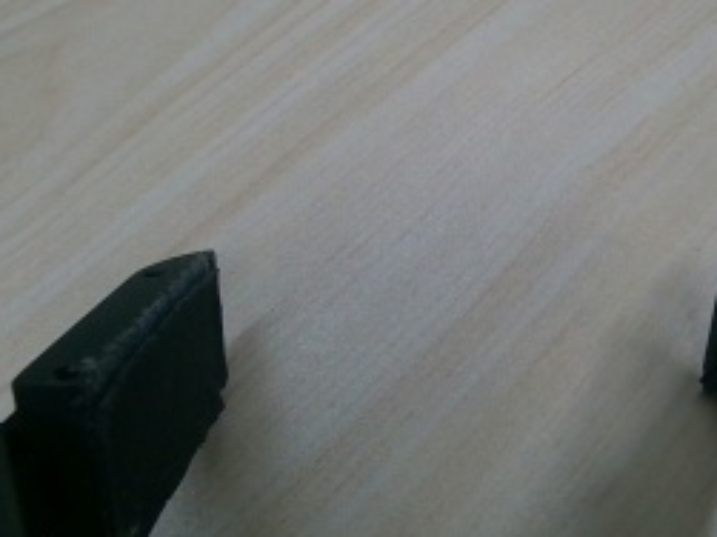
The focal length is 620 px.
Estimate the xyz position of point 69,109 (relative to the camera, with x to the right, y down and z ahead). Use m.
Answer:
(-0.062, -0.034, 0.138)

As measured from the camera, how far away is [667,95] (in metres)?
0.128

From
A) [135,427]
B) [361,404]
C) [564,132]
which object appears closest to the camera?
[135,427]

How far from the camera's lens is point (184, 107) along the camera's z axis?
136 millimetres

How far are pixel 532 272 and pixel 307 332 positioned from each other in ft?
0.140

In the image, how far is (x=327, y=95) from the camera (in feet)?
0.442

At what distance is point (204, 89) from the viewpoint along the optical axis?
0.452 ft

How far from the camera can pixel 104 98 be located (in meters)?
0.139

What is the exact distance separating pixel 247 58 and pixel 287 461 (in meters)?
0.088

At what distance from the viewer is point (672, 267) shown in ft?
0.364

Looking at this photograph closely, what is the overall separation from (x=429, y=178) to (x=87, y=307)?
0.069m

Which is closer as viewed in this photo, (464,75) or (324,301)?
(324,301)

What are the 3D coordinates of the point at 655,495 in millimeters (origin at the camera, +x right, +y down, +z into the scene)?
(47, 36, 95)

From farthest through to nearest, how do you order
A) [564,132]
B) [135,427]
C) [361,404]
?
[564,132] > [361,404] > [135,427]

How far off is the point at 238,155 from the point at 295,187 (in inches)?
0.58

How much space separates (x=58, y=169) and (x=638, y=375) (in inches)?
4.69

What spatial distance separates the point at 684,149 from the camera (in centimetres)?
12.2

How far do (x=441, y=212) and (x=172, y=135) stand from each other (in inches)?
2.33

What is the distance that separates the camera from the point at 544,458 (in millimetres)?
99

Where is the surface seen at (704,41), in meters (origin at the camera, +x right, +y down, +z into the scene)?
(0.079, -0.052, 0.134)

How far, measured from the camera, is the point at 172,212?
12.5 centimetres

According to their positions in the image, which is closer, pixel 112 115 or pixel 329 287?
pixel 329 287
